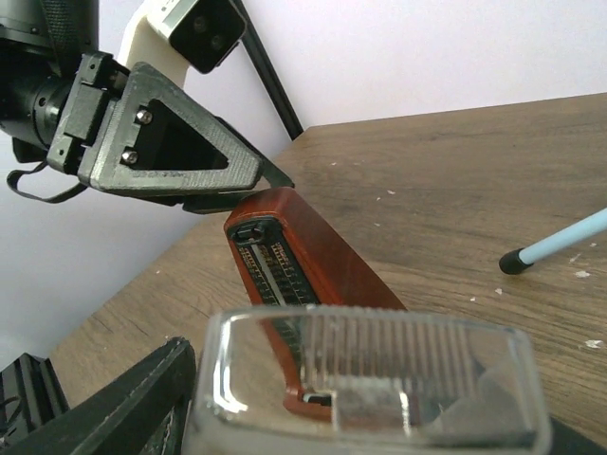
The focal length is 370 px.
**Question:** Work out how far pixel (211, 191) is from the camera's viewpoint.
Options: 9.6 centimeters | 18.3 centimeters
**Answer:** 18.3 centimeters

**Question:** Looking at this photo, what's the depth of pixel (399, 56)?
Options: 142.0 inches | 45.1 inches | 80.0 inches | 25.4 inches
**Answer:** 25.4 inches

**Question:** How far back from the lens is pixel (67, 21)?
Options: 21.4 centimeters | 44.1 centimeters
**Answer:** 21.4 centimeters

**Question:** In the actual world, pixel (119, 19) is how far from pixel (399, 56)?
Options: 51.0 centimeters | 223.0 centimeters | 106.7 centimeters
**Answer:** 51.0 centimeters

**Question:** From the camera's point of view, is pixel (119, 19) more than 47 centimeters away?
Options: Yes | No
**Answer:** Yes

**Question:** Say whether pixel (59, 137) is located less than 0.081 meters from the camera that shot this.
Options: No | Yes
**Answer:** No

